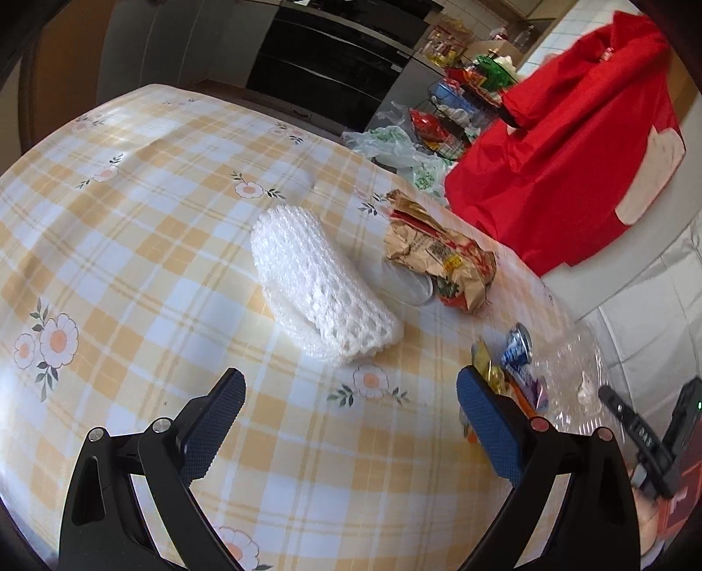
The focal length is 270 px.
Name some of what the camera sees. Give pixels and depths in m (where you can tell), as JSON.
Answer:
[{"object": "checked tablecloth", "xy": [131, 246], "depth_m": 0.160}, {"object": "red cloth", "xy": [570, 145]}]

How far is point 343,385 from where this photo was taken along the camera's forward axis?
18.8cm

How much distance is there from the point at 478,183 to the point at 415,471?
639 millimetres

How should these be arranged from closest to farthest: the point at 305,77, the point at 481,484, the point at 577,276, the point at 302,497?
the point at 302,497
the point at 481,484
the point at 577,276
the point at 305,77

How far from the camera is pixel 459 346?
27.2 centimetres

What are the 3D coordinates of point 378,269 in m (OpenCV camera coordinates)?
(0.031, -0.023, 0.276)

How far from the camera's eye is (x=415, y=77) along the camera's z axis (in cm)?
121.6

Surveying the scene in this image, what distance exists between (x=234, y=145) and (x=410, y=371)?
33.1cm

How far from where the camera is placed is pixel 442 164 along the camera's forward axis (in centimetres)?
96.8

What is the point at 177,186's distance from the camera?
21.2 centimetres

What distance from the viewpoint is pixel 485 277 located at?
10.00 inches

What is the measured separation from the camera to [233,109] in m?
0.341

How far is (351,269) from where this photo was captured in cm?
18.6

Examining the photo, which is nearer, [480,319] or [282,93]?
[480,319]

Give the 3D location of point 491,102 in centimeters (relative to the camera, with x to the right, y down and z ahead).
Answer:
(61.6, -81.9, 83.4)

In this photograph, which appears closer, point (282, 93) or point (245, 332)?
point (245, 332)

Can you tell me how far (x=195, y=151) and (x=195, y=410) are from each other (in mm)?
299

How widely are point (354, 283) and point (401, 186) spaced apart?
12.10 inches
